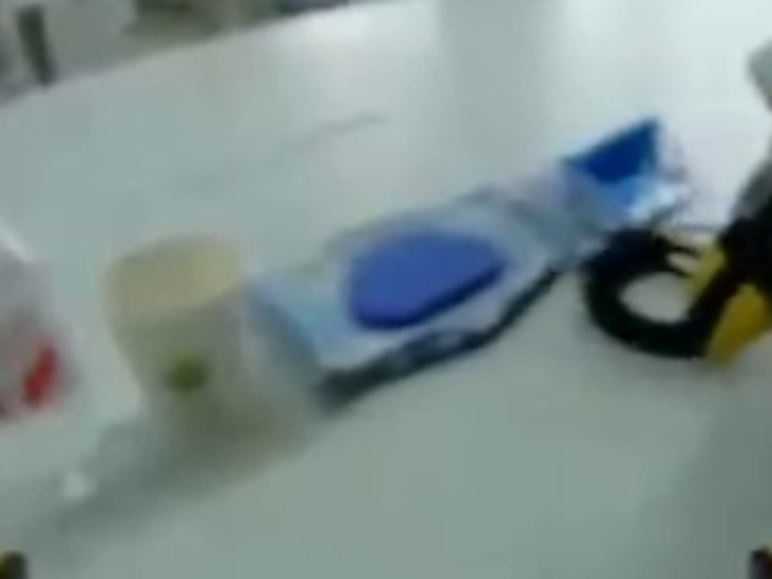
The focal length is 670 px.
Q: How is the cup positioned relative to the camera? Give its x, y, z in centimeters, where the axes are x right, y down, z forward.
A: -9.7, 0.3, 30.8
Q: Identify the blue disc and give its position relative to the camera as x, y, z in centimeters, using the axes x right, y down, z forward.
A: 2.0, -0.6, 41.9
